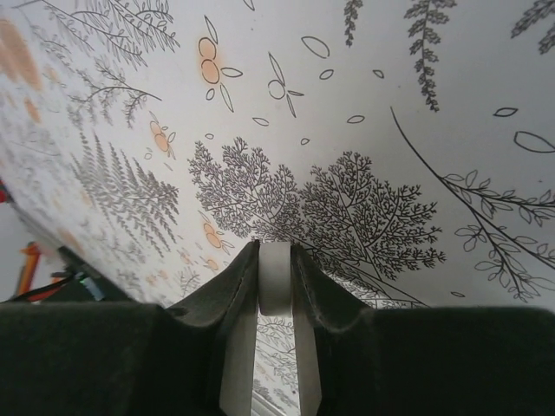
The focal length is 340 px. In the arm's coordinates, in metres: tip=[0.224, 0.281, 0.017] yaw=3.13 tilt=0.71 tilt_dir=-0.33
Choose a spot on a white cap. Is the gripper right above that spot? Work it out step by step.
White cap: pixel (276, 282)
Spot straight below the gripper: (283, 242)
Gap right in the picture ≈ 0.013 m (measured in the arm's xy plane; from this camera angle, the point appears left of the landing spot)
Gap up in the picture ≈ 0.003 m
Picture right, in the arm's axes = (cos(yaw), sin(yaw)) = (cos(3.13), sin(3.13)) = (-1.000, 0.012)
Picture up, in the arm's axes = (-sin(yaw), cos(yaw)) = (-0.012, -1.000)
Move = gap right * picture right + gap up * picture up = 0.013 * (-1.000, 0.012) + 0.003 * (-0.012, -1.000) = (-0.013, -0.003) m
New position = tip + move = (0.224, 0.281) + (-0.013, -0.003) = (0.211, 0.278) m
Length of the move = sqrt((-0.013)^2 + (-0.003)^2) = 0.013 m
Lined up (within 0.02 m)? 0.013 < 0.02, so yes
